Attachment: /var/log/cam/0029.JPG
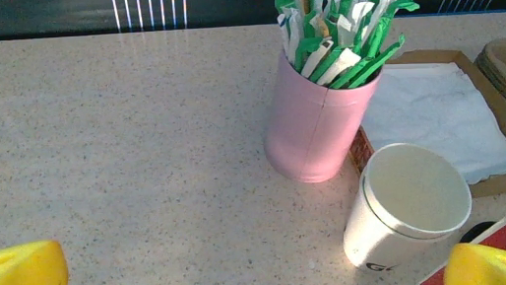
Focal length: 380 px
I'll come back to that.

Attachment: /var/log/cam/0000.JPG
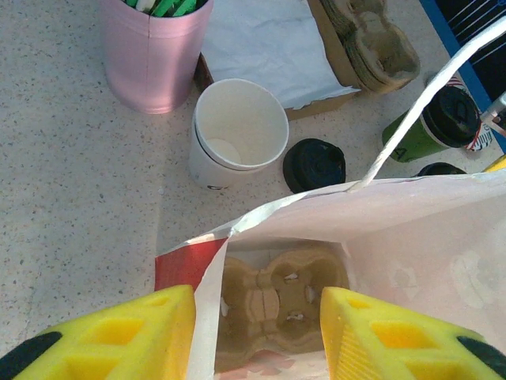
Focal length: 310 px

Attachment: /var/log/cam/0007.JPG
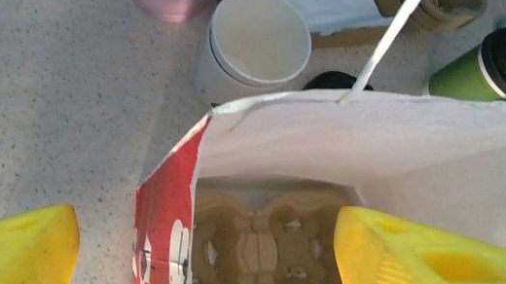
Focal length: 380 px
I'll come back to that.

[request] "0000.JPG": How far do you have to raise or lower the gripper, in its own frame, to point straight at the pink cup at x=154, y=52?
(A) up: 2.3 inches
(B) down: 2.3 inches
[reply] A
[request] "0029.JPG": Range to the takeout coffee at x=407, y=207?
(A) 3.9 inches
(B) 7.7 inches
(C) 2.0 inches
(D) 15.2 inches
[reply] D
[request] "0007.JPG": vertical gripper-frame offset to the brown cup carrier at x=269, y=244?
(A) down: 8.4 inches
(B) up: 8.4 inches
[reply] A
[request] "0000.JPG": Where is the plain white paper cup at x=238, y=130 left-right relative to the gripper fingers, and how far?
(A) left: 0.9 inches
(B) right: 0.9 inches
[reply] A
